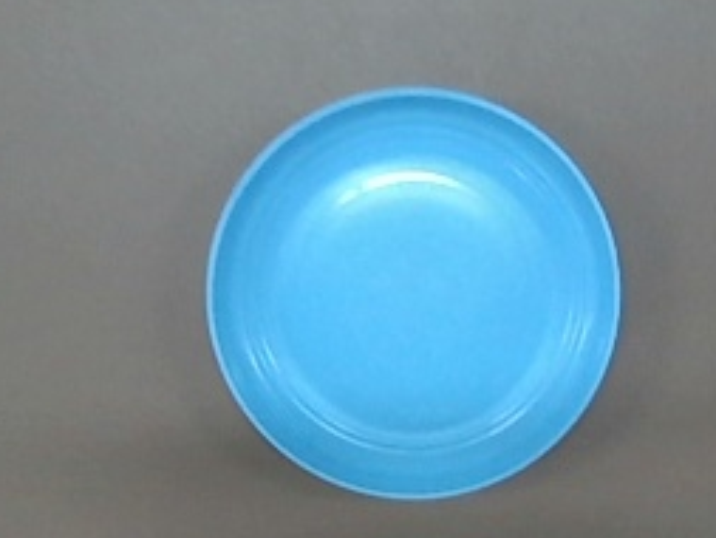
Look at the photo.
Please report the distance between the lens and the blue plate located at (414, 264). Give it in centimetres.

53.4 centimetres

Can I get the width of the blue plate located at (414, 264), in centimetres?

19.5 centimetres

